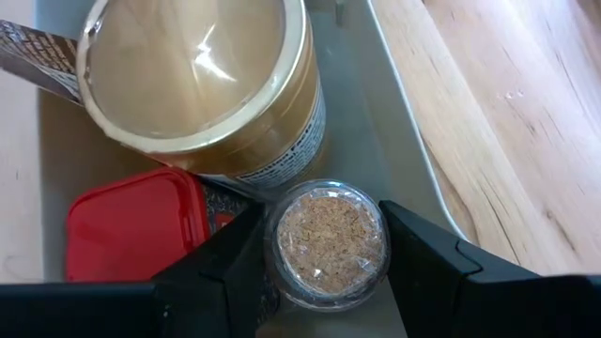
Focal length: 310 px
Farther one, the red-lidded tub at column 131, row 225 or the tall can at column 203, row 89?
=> The red-lidded tub is further.
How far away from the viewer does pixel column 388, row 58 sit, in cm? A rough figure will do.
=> 18 cm from the camera.
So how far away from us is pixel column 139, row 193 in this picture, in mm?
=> The camera is 94 mm from pixel column 139, row 193.
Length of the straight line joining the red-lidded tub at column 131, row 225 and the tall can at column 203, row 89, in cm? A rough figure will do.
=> Roughly 5 cm.
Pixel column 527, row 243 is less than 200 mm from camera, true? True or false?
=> True
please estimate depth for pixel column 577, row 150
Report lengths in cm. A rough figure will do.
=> About 16 cm.
